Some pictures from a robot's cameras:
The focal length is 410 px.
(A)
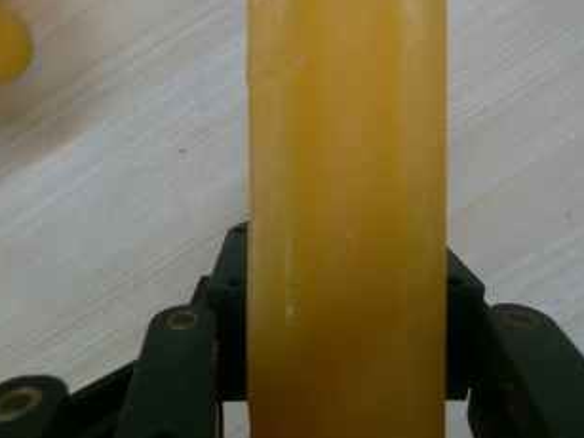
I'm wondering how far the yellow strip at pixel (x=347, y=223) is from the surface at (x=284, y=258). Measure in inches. 0.4 in.
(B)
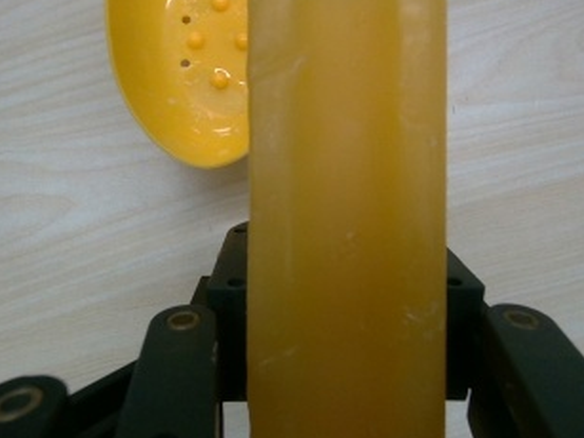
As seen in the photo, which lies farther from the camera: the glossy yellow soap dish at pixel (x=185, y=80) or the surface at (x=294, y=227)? The glossy yellow soap dish at pixel (x=185, y=80).
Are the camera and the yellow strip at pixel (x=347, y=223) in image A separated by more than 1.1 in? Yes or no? Yes.
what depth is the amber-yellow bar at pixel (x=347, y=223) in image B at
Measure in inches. 2.5 in.
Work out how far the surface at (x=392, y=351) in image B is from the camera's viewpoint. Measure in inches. 2.6 in.
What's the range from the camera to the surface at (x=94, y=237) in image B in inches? 7.9 in.
